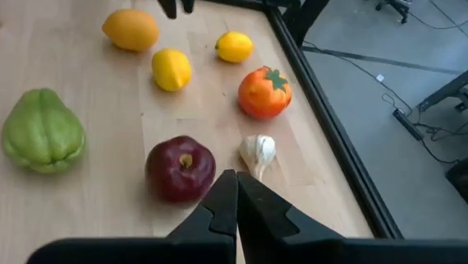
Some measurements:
The along-axis distance from the fingertips to the dark red apple works out to 13 cm.
The along-axis distance from the fingertips to the tomato-like orange fruit works out to 28 cm.
Aligning the TCP with the tomato-like orange fruit requires a shift to the right.
